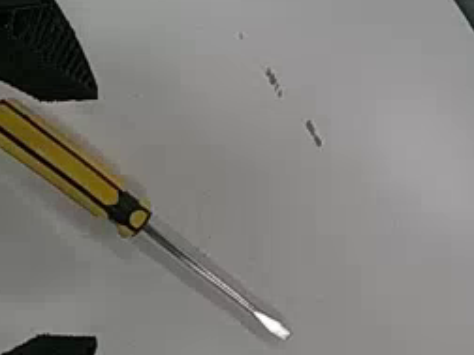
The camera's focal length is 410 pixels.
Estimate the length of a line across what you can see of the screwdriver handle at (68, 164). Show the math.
Actual span ≈ 1.9 cm
Endpoints: (55, 184), (80, 149)
Span in the image = √((80 - 55)² + (184 - 149)²) = 43 px
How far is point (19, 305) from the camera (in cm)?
18.6
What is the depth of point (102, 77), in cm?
19.4
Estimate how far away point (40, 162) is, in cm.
17.0
